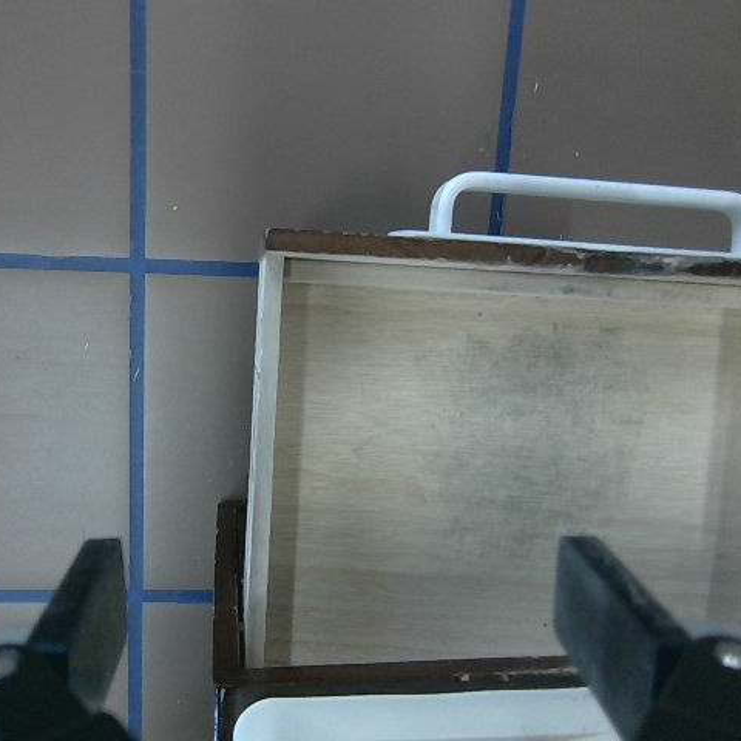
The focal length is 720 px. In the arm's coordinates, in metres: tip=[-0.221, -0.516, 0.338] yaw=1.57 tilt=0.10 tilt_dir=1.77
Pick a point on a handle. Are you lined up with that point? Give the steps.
Handle: pixel (737, 207)
Going straight down, the gripper lands at: (280, 364)
Gap right in the picture ≈ 0.223 m
Gap up in the picture ≈ 0.076 m
Picture right, in the arm's axes = (cos(yaw), sin(yaw)) = (cos(1.57), sin(1.57)) = (0.001, 1.000)
Picture up, in the arm's axes = (-sin(yaw), cos(yaw)) = (-1.000, 0.001)
Move = gap right × picture right + gap up × picture up = 0.223 × (0.001, 1.000) + 0.076 × (-1.000, 0.001) = (-0.076, 0.223) m
Goal = tip + move = (-0.221, -0.516) + (-0.076, 0.223) = (-0.297, -0.293) m
Distance to move = √((-0.076)² + 0.223²) = 0.236 m
Lined up (within 0.02 m)? 0.236 ≥ 0.02, so no
